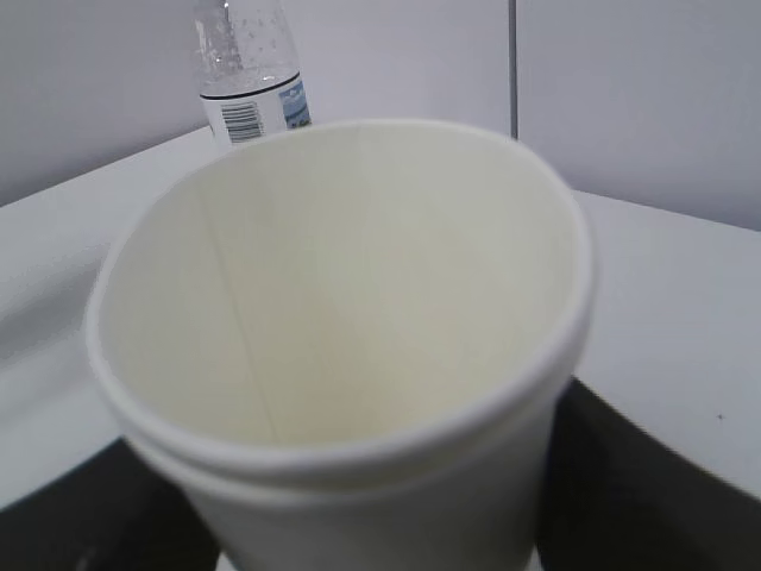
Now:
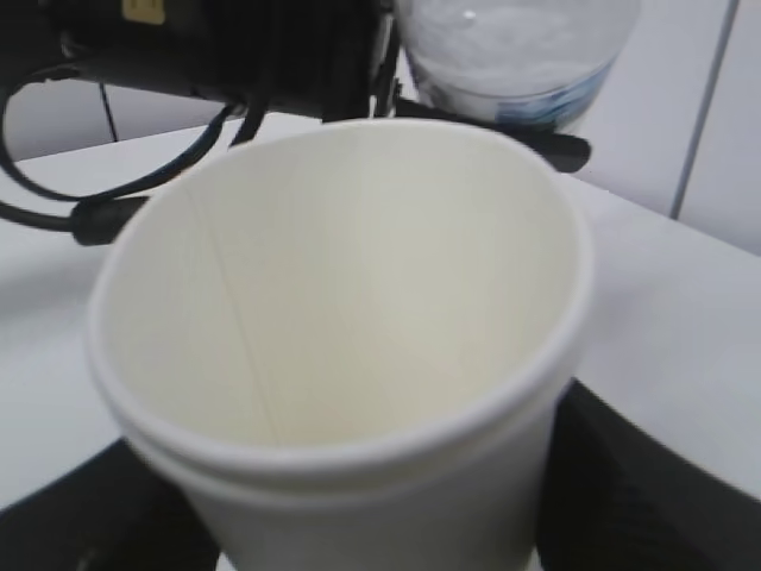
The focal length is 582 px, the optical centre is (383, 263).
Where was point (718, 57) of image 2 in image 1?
[516, 33]
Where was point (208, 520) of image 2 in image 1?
on the gripper
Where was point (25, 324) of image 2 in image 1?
out of view
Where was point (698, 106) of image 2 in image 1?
[511, 76]
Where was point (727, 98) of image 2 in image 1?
[530, 66]
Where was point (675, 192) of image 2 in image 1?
hidden
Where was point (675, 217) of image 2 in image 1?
hidden
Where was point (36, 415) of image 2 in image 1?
out of view
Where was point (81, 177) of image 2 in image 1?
out of view
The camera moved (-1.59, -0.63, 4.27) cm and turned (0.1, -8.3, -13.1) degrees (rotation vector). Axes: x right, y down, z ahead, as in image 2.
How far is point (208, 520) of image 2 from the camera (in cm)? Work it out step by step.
Same point in image 1: it moves with the camera, so can't triangulate
Depth ≈ 7.7 cm
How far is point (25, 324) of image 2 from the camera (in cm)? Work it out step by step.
Same point in image 1: out of view, so can't triangulate
Depth ≈ 36.2 cm
